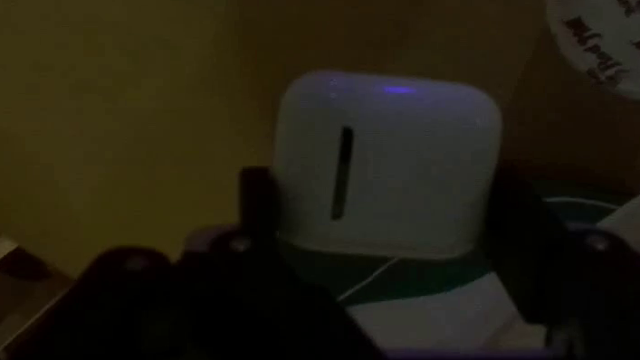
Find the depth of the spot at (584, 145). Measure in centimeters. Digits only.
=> 44.5
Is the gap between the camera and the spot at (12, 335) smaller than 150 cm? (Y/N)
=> Y.
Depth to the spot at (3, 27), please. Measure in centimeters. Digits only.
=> 56.8
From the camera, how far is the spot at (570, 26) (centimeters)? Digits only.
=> 34.8
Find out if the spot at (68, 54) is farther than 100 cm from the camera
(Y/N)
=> N.
